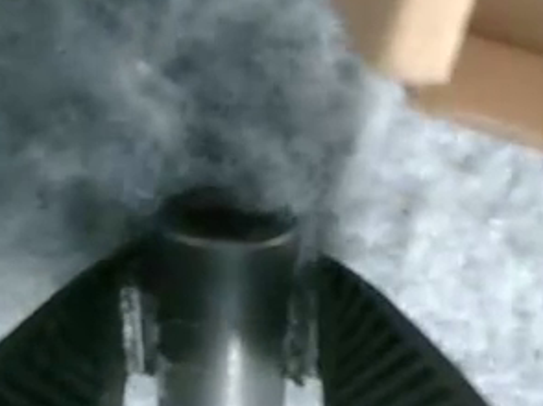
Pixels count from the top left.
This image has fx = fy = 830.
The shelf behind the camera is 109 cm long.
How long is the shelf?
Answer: 109 cm
Work out how far the dark held sleeve @ (215, 392) is from the camera's viewpoint. Measure in cm. Answer in a sentence.
Answer: The range from the camera to the dark held sleeve @ (215, 392) is 10.8 cm.
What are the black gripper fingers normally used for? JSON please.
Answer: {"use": "grasping objects"}
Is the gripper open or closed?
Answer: The gripper is partly open, with its fingers on either side of a dark cylinder.
Estimate how far from the lens the spot at pixel (58, 248) is. Measure in cm. Answer in a sentence.
Answer: The image puts the spot at pixel (58, 248) at a depth of 11.7 cm.
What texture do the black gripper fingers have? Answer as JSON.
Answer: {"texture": "ribbed"}
